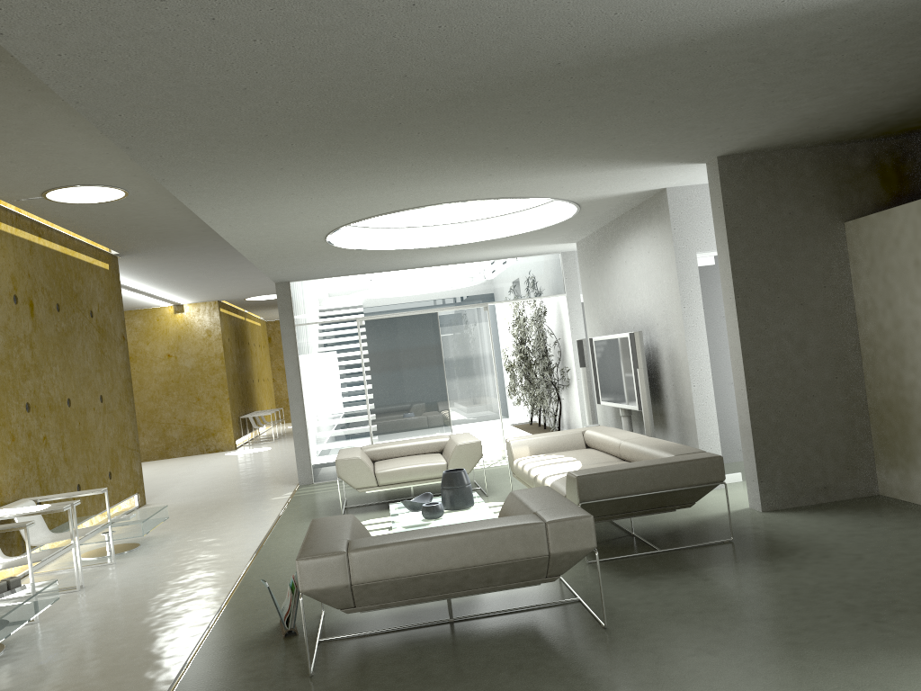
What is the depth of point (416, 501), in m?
6.579
